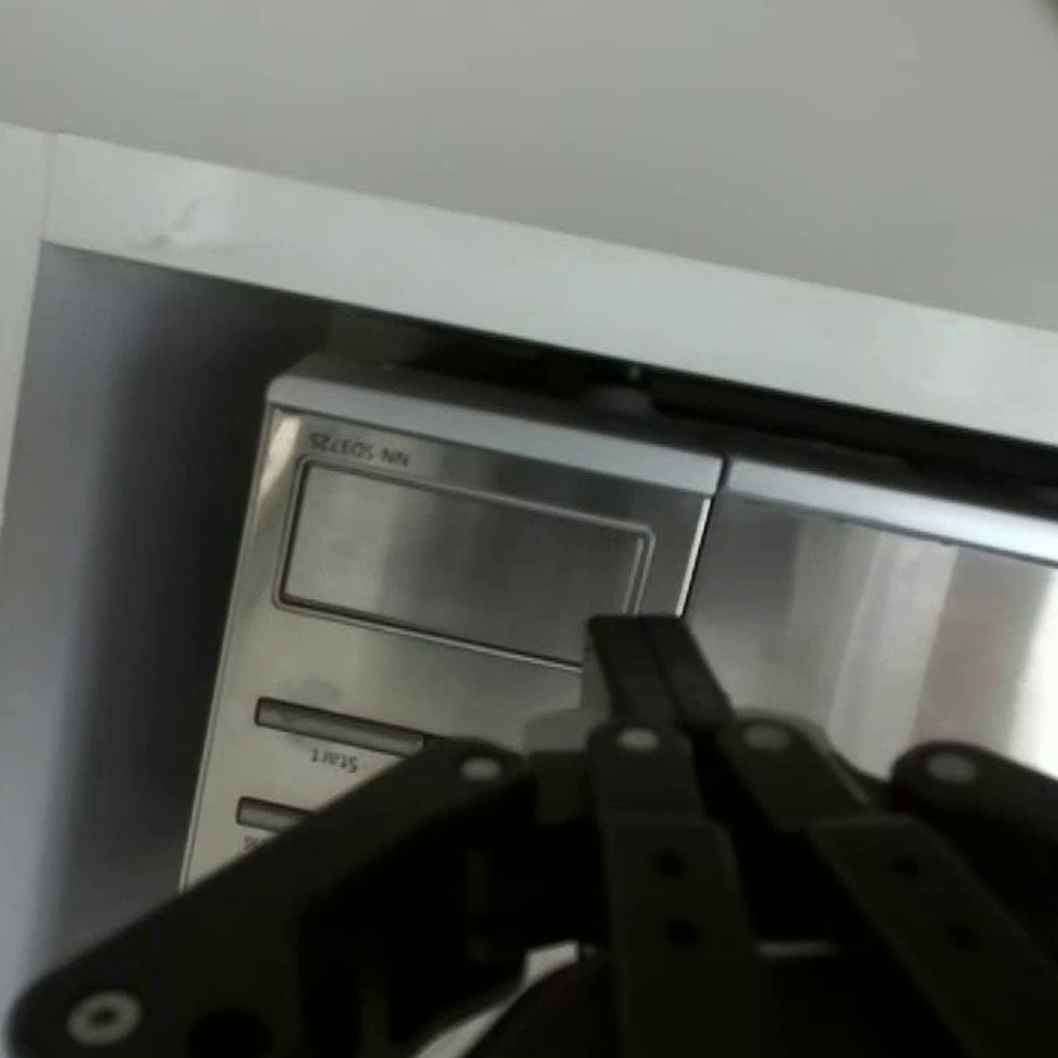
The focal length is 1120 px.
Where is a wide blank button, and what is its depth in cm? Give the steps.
Position in the image: (465, 555)
Opposite edges: (292, 534), (632, 601)
Apparent size = sqrt((632 - 292)**2 + (601 - 534)**2) = 347 px
Real size ~ 6.5 cm
Depth = focal length * real size / apparent size = 1120 * 6.5 / 347 = 21.0 cm
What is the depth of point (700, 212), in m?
0.535
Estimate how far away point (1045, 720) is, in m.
0.210
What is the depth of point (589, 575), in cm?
21.0
